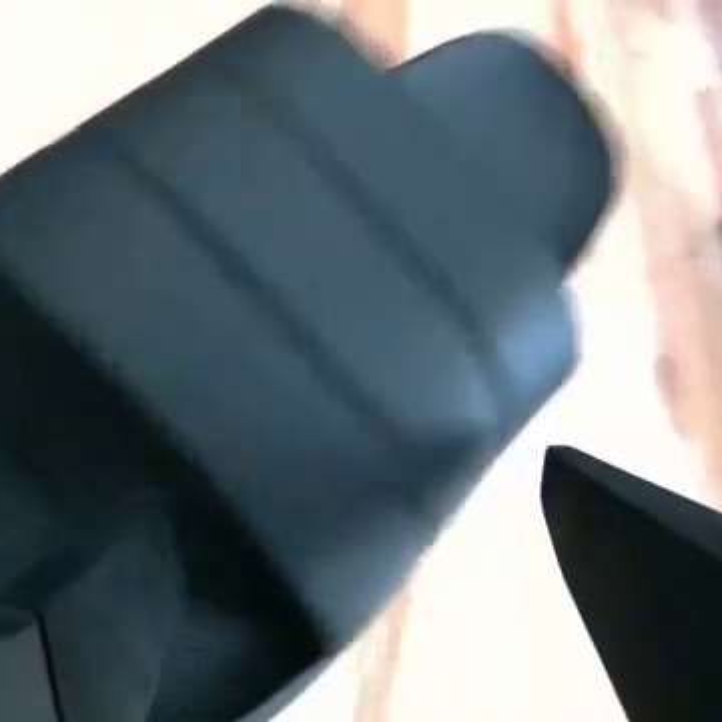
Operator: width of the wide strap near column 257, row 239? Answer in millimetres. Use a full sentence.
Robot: The width across the wide strap near column 257, row 239 works out to 81 mm.
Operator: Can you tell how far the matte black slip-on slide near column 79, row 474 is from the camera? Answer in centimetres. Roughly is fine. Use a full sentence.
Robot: The matte black slip-on slide near column 79, row 474 has a depth from the camera of 11 cm.
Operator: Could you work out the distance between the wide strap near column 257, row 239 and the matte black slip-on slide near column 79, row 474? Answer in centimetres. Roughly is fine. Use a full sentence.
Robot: distance from the wide strap near column 257, row 239 to the matte black slip-on slide near column 79, row 474 is roughly 5 cm
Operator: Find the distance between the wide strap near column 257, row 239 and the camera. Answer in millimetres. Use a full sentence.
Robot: The camera is separated from the wide strap near column 257, row 239 by 95 mm.
